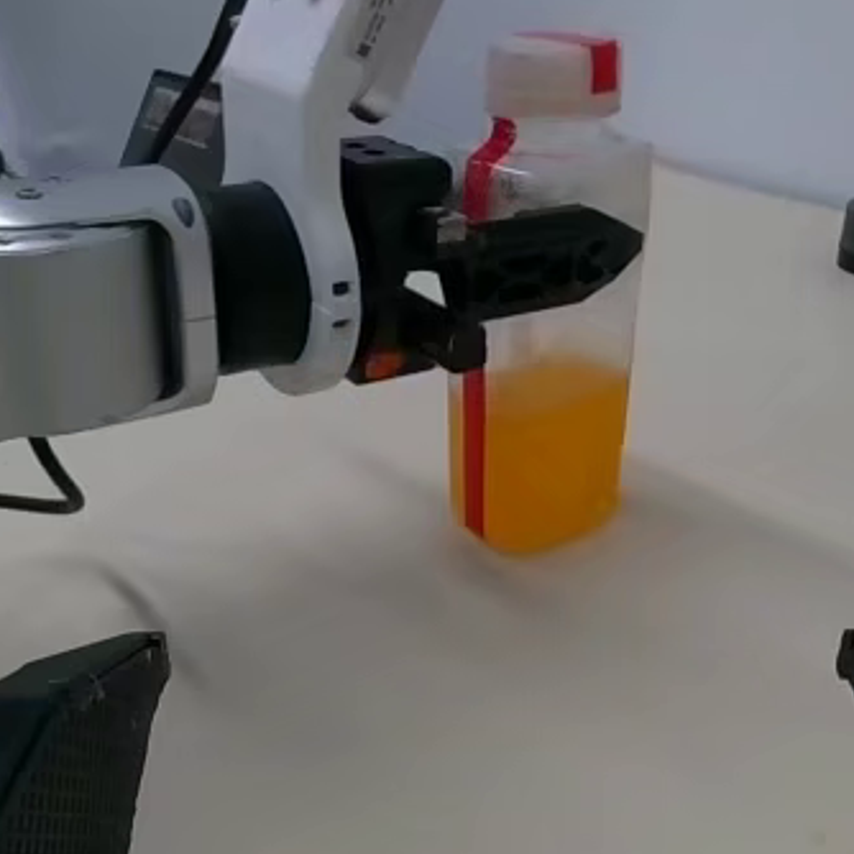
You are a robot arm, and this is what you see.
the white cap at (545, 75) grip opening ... 24 mm.
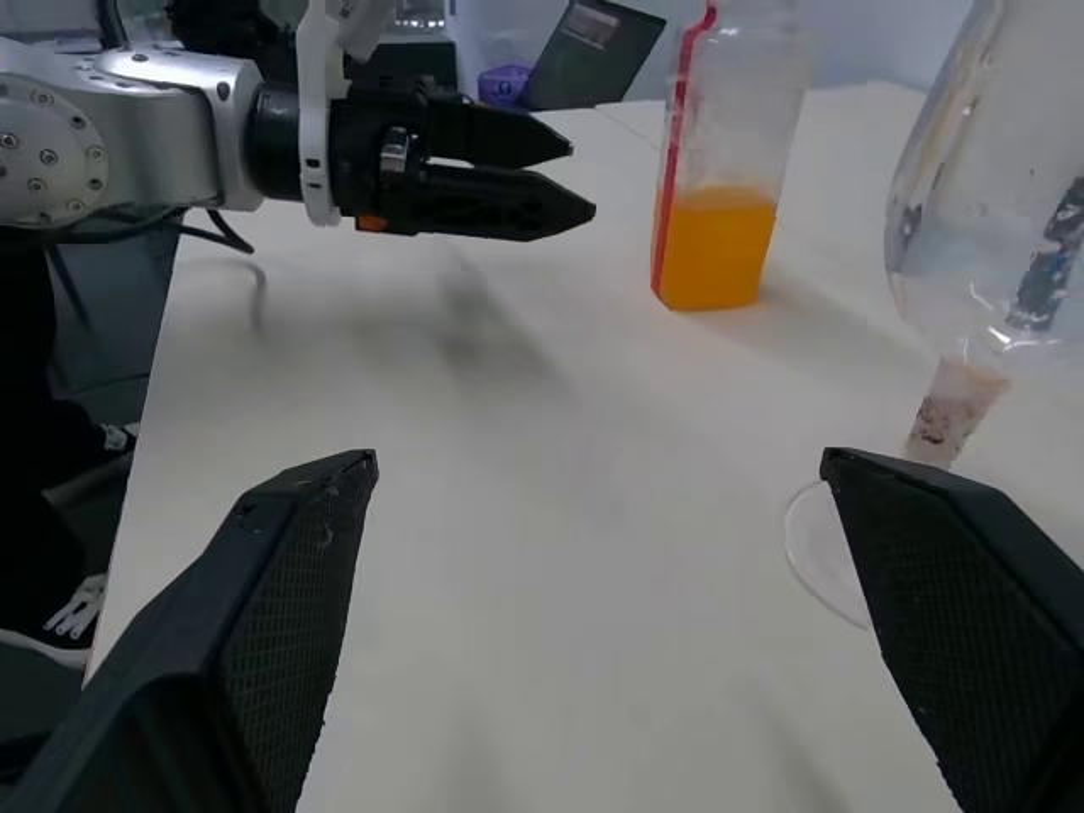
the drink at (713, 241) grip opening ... 62 mm.
